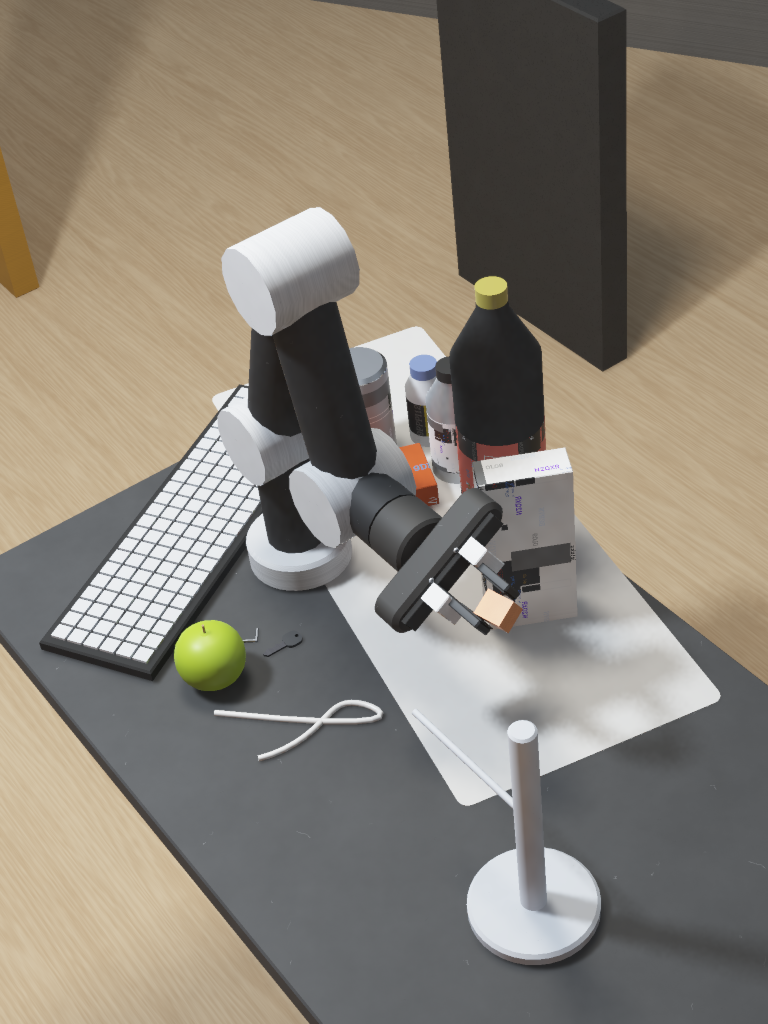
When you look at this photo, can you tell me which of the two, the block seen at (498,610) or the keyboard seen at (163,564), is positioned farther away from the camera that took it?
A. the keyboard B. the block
A
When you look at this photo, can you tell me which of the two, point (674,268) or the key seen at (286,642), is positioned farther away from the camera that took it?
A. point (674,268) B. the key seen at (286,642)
A
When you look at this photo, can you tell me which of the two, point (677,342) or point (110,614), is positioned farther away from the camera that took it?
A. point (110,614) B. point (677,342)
B
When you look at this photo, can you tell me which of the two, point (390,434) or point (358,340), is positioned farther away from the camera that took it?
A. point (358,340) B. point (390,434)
A
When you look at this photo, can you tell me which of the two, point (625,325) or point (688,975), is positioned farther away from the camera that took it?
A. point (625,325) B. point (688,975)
A
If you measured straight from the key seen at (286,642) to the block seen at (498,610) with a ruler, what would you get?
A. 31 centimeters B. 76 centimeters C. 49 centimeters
A
